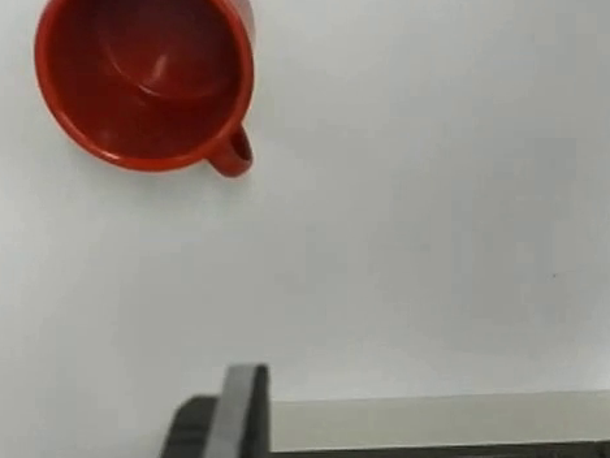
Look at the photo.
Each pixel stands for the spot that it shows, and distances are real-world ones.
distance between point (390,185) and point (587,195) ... 0.105 meters
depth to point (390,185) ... 0.510 meters
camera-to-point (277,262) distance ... 0.532 meters
